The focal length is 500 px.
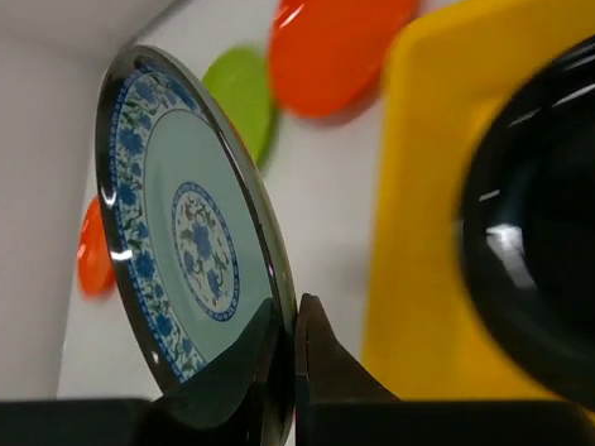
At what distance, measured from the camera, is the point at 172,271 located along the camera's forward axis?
21.2cm

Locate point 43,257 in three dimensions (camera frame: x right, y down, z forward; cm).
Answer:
(-41.2, 5.6, 81.5)

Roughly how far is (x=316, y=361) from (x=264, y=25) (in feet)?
1.41

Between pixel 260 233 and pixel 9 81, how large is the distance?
0.85 metres

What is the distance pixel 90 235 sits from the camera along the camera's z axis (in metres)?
0.72

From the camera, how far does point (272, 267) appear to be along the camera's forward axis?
0.396 ft

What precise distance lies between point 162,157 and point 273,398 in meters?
0.13

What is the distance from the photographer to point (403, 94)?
0.782 feet

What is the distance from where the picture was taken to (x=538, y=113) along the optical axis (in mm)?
209

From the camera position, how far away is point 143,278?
0.748ft

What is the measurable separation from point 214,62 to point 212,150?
1.190ft

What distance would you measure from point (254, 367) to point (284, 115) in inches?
13.59

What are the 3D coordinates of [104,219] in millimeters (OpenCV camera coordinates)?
(-90, -2, 236)

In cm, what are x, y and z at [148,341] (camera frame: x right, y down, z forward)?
(-6.8, 5.4, 22.7)

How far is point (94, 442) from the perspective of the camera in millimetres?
32

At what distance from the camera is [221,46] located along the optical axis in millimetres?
526

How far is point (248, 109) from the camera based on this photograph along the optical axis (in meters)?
0.45

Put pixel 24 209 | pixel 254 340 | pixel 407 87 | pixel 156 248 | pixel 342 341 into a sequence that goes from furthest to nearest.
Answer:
pixel 24 209 → pixel 342 341 → pixel 407 87 → pixel 156 248 → pixel 254 340

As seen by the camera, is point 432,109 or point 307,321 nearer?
point 307,321

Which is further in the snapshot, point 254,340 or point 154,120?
point 154,120

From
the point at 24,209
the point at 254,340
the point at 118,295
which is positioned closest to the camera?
the point at 254,340

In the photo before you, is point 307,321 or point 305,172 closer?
point 307,321

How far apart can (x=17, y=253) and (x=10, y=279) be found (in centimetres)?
4.2
